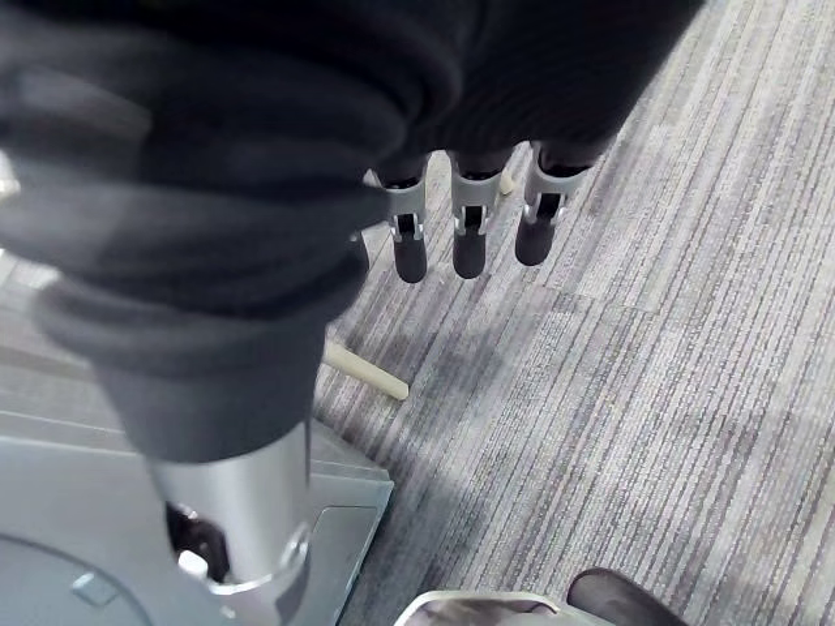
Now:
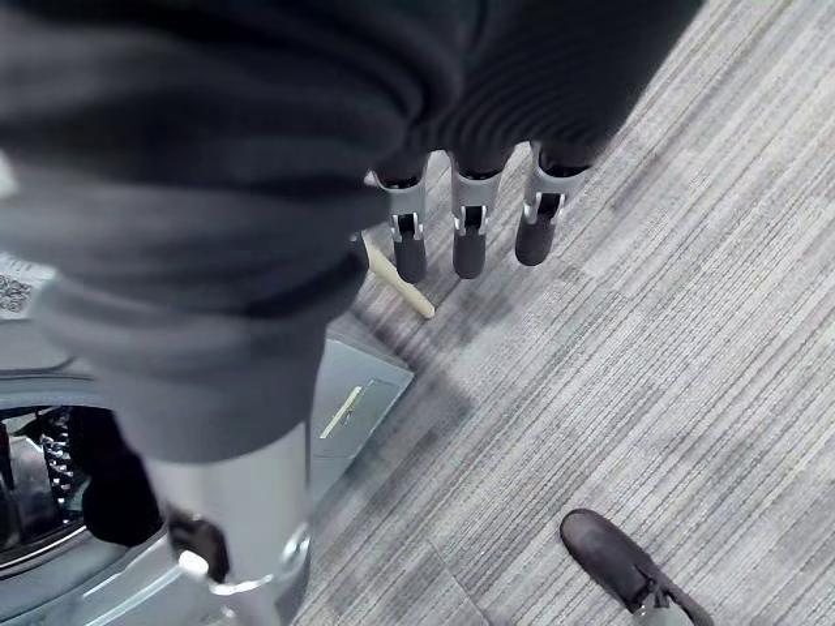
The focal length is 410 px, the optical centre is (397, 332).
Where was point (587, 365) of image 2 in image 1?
[628, 419]
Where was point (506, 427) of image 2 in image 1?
[538, 539]
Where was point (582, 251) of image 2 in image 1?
[570, 270]
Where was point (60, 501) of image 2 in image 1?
out of view
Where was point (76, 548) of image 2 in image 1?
out of view
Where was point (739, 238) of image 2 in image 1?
[768, 200]
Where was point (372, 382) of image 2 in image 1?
[325, 512]
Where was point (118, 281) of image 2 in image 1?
on the gripper
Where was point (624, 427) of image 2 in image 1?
[716, 501]
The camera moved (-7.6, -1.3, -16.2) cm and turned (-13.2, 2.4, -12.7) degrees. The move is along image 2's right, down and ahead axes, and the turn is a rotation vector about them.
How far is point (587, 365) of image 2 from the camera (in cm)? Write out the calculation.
In image 1: (628, 419)
Lens distortion: small
Corrected for the turn = (628, 419) rotated by (13.2, -2.4, 12.7) degrees = (585, 367)
Parallax in x = 585 - 587 = -2 px, too small to triangulate
Estimated depth ≈ 58.8 cm
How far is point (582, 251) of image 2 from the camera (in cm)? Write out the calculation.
In image 1: (570, 270)
Lens distortion: small
Corrected for the turn = (570, 270) rotated by (13.2, -2.4, 12.7) degrees = (579, 211)
Parallax in y = 211 - 251 = -40 px
Pixels from centre = 211 - 332 = -121 px
Depth = (focal length · move down - pixels from centre · move ahead) / parallax = (410 · (-1.3) - (-121) · (-16.2)) / (-40) = (-533 - 1960.2) / (-40) = -2493.2 / (-40) = 62.3 cm
